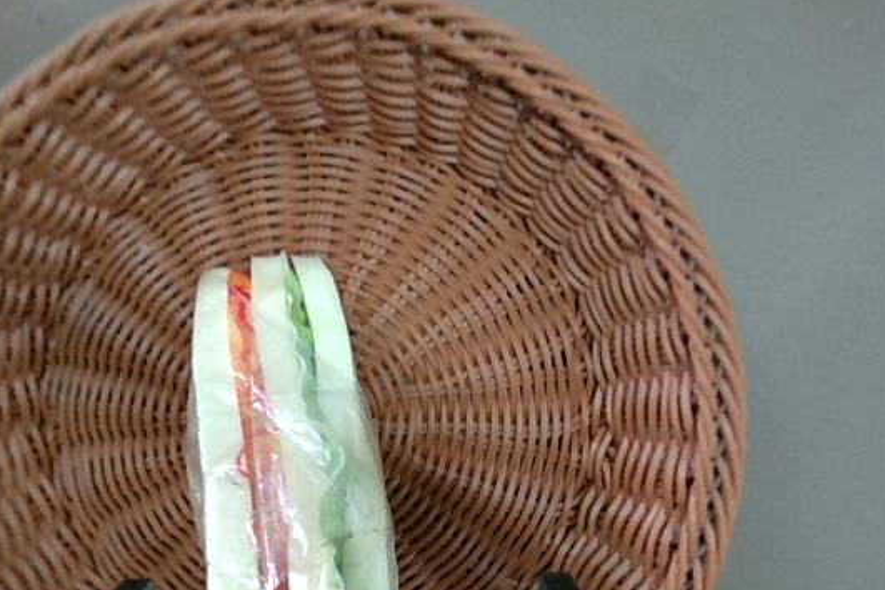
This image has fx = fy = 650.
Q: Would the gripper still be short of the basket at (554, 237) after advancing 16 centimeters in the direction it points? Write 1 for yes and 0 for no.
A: 0
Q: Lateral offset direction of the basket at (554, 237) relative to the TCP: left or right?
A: right
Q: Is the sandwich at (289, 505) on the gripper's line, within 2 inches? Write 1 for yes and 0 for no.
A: 1
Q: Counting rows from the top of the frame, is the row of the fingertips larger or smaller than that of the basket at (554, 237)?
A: larger
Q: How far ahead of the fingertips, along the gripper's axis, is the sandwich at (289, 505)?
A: 0.010 meters
